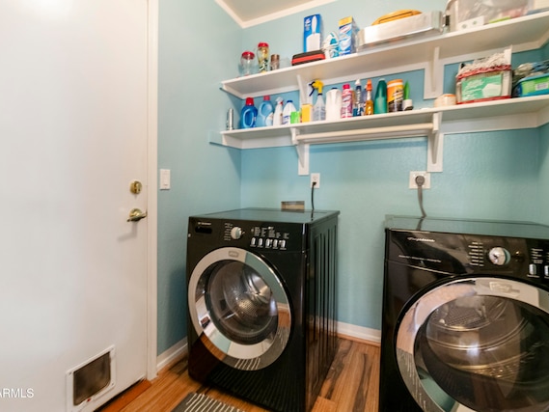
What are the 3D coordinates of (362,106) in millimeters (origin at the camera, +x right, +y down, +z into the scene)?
(538, -608, 1534)

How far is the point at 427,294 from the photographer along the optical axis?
90 cm

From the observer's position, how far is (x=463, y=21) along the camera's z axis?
127 centimetres

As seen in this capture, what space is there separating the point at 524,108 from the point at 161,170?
6.35ft

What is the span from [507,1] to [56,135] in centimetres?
210

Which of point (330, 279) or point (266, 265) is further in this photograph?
point (330, 279)

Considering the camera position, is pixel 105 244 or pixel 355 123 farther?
pixel 355 123

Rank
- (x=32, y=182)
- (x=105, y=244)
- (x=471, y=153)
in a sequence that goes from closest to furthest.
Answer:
(x=32, y=182), (x=105, y=244), (x=471, y=153)

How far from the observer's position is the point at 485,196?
4.81 feet

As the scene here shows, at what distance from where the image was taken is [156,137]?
1357 millimetres

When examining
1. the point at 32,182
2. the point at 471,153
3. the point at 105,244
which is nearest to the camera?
the point at 32,182

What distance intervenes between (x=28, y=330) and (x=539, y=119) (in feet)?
8.18

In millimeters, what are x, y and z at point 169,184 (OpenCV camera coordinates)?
(-610, -123, 1447)

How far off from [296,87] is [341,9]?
57cm

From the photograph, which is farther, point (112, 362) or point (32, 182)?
point (112, 362)

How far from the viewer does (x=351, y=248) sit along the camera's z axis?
1.79m

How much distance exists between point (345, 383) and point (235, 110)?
1.98m

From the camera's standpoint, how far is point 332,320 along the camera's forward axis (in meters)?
1.56

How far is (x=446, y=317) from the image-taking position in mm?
957

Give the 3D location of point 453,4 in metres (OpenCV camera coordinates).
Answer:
(0.92, -1.03, 1.29)

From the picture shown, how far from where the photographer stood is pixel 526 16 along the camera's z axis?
1.14m

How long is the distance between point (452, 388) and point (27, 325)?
5.19 feet

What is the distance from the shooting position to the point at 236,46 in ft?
6.52
